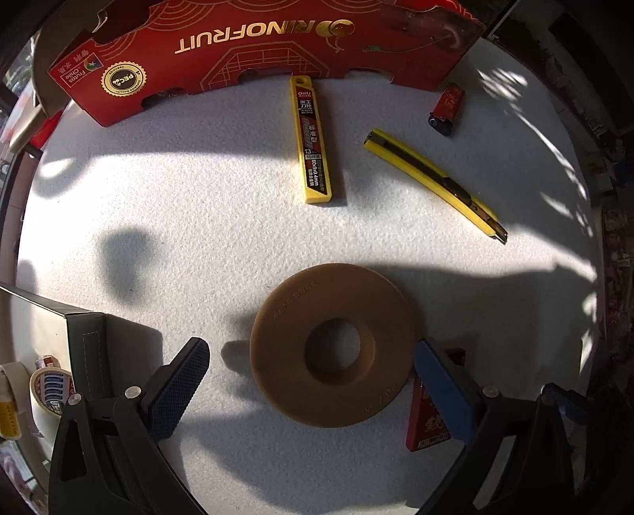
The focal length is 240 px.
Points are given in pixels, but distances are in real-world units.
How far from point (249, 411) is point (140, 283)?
0.314ft

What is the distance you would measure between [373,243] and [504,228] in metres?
0.12

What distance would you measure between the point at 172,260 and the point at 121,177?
0.257ft

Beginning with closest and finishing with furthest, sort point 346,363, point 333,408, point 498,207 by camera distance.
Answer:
point 333,408, point 346,363, point 498,207

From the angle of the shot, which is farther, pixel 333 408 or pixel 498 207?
pixel 498 207

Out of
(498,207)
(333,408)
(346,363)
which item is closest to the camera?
(333,408)

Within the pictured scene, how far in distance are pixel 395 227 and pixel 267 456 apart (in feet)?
0.52

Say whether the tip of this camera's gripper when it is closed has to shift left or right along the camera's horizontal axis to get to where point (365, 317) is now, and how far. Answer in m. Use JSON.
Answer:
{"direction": "right", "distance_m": 0.025}

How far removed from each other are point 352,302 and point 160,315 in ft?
0.34

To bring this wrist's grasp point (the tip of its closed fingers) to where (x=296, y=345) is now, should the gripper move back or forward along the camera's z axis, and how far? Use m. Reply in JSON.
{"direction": "back", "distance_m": 0.025}

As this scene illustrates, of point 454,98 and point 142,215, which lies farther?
point 454,98

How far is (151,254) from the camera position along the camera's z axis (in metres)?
0.12

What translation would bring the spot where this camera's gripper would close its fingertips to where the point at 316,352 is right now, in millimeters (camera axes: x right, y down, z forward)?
(3, 8, -9)

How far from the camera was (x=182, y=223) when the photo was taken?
12.1 centimetres

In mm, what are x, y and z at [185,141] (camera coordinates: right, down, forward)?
(-81, -83, 126)

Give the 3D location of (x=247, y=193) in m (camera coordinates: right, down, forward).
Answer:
(-0.035, -0.042, 0.127)

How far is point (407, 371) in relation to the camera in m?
0.11

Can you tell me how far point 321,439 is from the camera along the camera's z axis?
0.12 m

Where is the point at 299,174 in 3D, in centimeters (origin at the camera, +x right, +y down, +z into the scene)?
(-0.6, -5.4, 13.0)

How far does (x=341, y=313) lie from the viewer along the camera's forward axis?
10.6 cm

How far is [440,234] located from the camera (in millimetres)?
136

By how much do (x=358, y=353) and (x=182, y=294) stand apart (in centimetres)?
10.0

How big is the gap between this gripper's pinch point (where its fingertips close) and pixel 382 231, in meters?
0.07

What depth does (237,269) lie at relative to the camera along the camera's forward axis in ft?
0.40

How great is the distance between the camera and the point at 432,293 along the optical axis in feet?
0.43

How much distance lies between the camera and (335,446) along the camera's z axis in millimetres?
118
